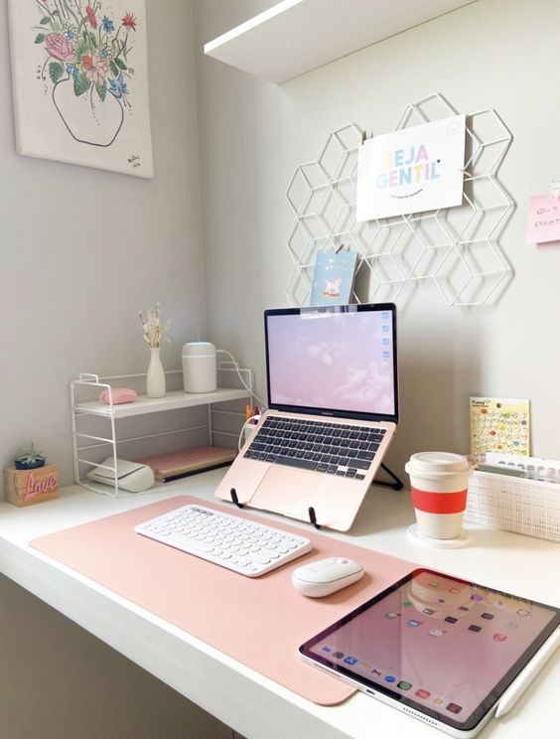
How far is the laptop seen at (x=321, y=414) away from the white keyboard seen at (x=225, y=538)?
33.7 cm

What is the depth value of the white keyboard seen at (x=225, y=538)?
127.4 cm

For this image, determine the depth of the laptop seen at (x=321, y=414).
150.2 cm

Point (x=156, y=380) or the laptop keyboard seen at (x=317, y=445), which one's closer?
the laptop keyboard seen at (x=317, y=445)

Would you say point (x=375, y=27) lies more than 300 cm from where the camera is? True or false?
false

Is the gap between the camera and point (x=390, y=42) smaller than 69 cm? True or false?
false

